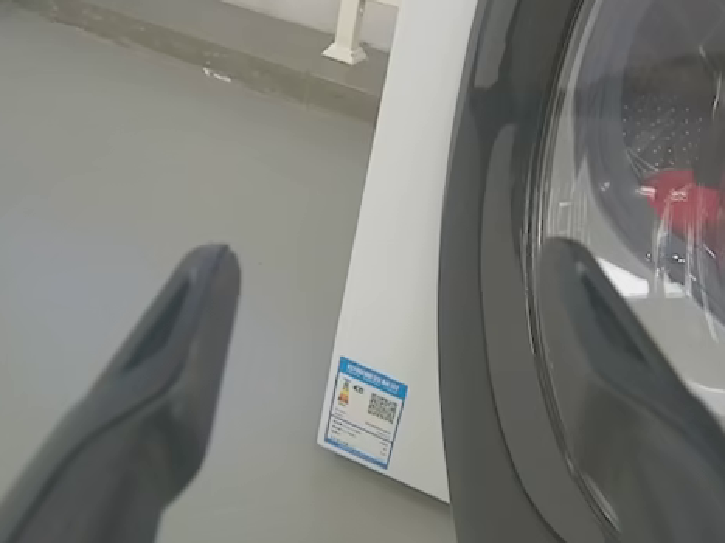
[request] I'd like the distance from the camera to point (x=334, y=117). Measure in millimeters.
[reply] 1296 millimeters.
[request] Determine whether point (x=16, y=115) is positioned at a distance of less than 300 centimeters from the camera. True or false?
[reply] True.
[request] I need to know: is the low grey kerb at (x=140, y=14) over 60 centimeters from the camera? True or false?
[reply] True.
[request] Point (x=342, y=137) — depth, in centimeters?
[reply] 124.2 centimeters.
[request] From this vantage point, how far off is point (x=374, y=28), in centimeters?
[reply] 129.7 centimeters.
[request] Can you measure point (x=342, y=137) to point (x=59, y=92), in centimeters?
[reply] 48.3 centimeters.
